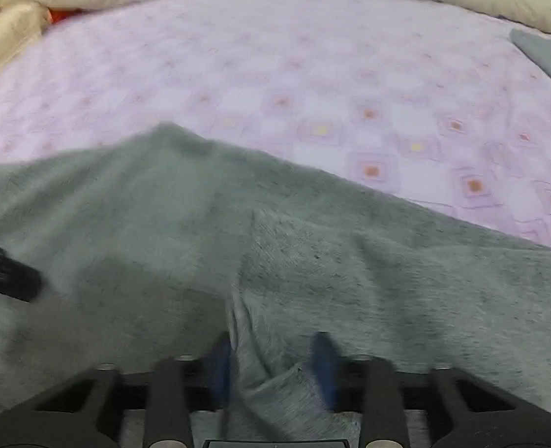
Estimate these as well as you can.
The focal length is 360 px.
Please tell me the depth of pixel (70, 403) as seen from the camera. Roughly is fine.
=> 7 centimeters
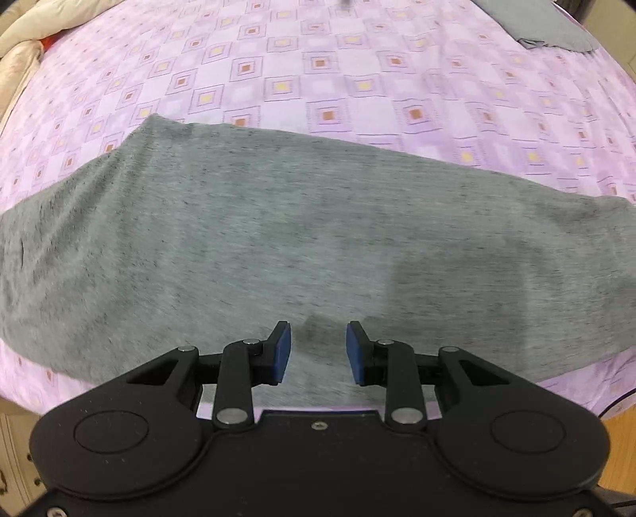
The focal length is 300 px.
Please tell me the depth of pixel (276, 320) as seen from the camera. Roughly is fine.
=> 19 centimeters
